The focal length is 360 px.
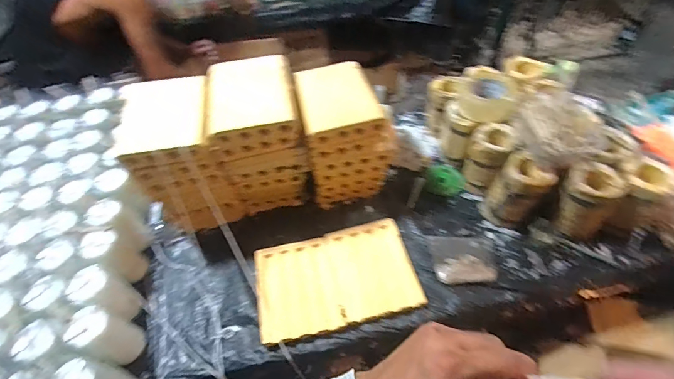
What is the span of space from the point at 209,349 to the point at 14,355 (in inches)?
11.54

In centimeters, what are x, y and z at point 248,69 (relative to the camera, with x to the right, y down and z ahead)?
(-17.8, -24.0, 72.6)

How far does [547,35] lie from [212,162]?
7.288 feet

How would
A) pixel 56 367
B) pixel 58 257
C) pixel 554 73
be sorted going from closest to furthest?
1. pixel 56 367
2. pixel 58 257
3. pixel 554 73

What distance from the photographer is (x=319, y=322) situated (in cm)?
69.8

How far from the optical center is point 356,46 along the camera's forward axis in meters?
1.897

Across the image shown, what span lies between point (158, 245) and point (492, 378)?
2.542ft

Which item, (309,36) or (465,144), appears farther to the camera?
(309,36)

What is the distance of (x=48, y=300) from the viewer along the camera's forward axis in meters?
0.628

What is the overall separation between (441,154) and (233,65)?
0.552m

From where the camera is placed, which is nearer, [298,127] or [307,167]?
[298,127]

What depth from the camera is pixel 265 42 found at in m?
1.560

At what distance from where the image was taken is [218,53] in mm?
1525

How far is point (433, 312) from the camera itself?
71.3 cm

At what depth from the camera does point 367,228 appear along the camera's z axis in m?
0.817

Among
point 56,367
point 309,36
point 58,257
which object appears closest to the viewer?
point 56,367

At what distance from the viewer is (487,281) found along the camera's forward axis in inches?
28.21

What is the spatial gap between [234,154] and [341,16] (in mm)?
1324

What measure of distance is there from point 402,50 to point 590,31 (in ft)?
3.748

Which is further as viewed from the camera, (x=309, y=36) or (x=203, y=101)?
(x=309, y=36)

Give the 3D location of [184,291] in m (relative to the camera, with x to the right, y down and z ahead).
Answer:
(-0.325, 0.217, 0.771)

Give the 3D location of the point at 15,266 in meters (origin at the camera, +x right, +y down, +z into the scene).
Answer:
(-0.598, 0.143, 0.673)

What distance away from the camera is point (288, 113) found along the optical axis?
66.7 centimetres
